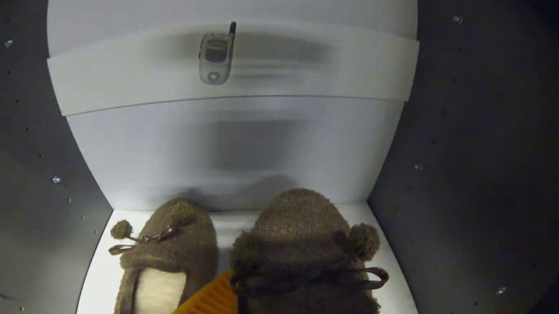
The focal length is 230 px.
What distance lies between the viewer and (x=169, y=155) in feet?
0.662

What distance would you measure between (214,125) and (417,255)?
0.230m

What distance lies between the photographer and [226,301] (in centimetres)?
8.5

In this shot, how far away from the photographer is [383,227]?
0.238 m

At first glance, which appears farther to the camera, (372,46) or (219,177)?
(219,177)

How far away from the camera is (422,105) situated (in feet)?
0.566

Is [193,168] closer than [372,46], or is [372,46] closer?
[372,46]

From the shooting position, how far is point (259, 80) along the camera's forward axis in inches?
6.64

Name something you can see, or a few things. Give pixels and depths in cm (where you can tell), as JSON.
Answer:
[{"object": "shoe cabinet", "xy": [9, 134]}, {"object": "shelf", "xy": [237, 73], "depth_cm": 16.3}]

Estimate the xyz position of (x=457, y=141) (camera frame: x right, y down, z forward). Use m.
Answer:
(0.134, -0.014, 0.138)

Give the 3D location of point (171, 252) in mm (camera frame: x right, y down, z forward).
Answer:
(-75, 78, 139)

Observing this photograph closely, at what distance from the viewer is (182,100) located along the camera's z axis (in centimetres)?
17.0

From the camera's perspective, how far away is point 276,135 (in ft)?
0.664

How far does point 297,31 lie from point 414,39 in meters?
0.106

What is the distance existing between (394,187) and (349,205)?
69 mm

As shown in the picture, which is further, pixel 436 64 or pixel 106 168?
pixel 106 168

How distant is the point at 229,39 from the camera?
0.145 metres

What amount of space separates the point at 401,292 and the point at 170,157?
271 millimetres
